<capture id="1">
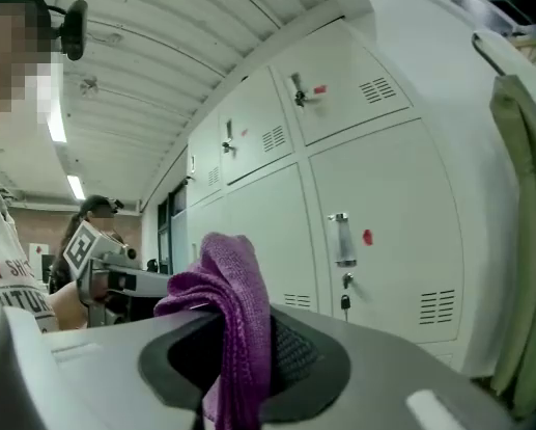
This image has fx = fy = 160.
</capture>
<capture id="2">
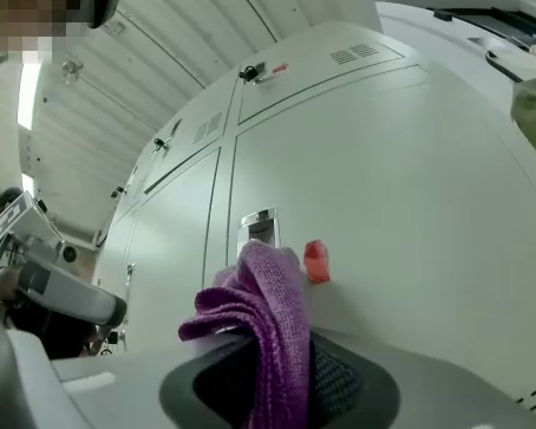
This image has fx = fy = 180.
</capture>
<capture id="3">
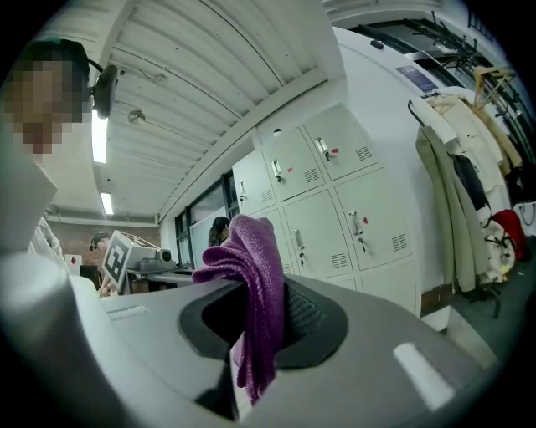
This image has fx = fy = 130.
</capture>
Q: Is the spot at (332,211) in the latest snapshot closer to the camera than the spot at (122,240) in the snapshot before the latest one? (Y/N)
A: N
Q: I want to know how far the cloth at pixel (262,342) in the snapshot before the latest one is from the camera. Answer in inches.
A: 3.0 inches
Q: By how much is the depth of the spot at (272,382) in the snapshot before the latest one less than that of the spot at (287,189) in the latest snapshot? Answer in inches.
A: 26.4 inches
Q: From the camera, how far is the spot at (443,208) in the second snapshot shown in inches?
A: 3.4 inches
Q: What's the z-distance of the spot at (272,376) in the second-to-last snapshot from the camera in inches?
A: 2.7 inches
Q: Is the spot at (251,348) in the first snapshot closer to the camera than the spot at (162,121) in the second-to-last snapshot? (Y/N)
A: Y
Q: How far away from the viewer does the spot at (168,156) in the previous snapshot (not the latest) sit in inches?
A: 16.5 inches
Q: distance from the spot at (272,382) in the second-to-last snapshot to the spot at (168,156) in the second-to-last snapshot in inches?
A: 19.2 inches
